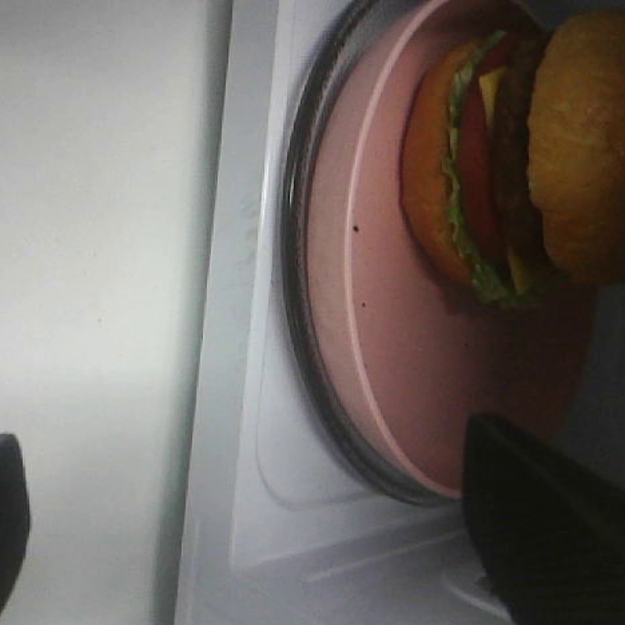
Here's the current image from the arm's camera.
If a tool sits on the right side of the burger near <534, 143> in the camera's view and pushes it sideways, will the burger near <534, 143> move away from the gripper?
no
Of two statements, 'the burger near <534, 143> is left of the centre' and 'the burger near <534, 143> is right of the centre', which is false, the first or the second?
the first
